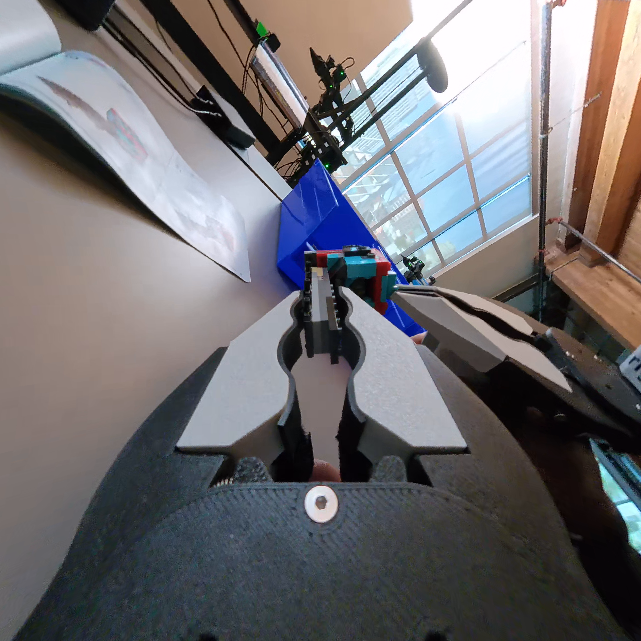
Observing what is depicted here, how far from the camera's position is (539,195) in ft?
11.188

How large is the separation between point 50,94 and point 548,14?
3387 mm

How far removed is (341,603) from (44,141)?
0.826 ft

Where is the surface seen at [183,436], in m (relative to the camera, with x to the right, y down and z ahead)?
(-0.033, 0.028, 0.066)

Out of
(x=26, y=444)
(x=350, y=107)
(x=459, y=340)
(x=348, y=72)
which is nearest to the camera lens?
(x=26, y=444)

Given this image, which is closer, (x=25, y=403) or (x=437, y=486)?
(x=437, y=486)

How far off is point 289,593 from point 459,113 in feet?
12.118

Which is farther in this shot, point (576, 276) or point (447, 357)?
point (576, 276)

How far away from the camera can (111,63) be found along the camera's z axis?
27.4 cm

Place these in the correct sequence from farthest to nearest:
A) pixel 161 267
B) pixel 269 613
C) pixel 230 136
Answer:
pixel 230 136 → pixel 161 267 → pixel 269 613

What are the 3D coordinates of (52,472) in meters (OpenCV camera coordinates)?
(-0.091, 0.051, 0.093)

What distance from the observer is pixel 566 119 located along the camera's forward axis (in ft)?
9.572

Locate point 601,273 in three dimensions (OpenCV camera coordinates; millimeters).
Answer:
(4274, -724, 4186)

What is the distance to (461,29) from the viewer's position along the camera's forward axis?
86.66 inches

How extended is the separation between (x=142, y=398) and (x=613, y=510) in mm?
268

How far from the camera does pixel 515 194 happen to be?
3.712 meters

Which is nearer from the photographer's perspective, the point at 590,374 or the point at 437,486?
the point at 437,486

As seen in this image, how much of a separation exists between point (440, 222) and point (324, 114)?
109.65 inches

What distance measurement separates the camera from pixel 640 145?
266.8 cm

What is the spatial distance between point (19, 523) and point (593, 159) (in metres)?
4.962

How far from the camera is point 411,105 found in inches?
101.94

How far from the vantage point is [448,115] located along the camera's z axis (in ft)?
8.963

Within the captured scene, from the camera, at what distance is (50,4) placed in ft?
0.794
